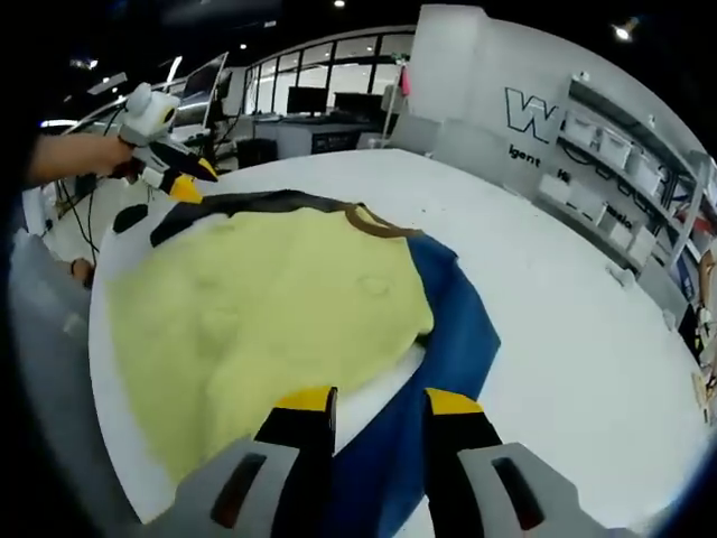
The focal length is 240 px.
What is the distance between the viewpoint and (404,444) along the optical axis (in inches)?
5.27

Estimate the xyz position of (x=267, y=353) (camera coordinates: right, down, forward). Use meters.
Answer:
(-0.085, 0.060, 0.174)

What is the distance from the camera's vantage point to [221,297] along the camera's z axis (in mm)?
206

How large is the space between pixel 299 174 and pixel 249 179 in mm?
126

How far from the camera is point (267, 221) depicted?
323mm

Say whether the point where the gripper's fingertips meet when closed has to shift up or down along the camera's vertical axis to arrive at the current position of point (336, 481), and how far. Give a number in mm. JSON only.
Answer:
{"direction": "down", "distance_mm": 74}

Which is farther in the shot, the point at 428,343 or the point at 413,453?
the point at 428,343

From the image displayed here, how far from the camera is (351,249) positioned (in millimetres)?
298

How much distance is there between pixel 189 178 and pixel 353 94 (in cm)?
381.1

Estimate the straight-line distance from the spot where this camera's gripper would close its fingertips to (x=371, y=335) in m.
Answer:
0.077

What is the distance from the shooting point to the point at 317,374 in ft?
0.555

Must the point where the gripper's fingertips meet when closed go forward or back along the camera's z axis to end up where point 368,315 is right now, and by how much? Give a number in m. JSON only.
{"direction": "forward", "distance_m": 0.093}

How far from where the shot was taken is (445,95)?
1.787 meters

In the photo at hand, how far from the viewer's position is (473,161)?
1.269 meters

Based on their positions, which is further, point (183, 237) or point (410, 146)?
point (410, 146)

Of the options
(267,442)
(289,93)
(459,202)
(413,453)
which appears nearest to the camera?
(267,442)

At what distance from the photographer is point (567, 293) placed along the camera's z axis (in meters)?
0.317

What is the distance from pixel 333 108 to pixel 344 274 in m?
4.147

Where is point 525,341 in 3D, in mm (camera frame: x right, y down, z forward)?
(177, 70, 225)

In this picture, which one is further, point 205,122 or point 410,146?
point 410,146

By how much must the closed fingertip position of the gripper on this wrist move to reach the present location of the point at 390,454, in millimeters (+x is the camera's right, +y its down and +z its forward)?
(1, 62, 0)

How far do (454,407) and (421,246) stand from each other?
0.819ft

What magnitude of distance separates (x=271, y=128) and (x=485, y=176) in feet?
7.185

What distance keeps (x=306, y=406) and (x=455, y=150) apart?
1578 millimetres

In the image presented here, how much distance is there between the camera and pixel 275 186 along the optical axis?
0.448m

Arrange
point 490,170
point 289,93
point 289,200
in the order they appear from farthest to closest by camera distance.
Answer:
1. point 289,93
2. point 490,170
3. point 289,200

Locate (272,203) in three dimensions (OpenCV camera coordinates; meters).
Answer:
(-0.170, -0.132, 0.368)
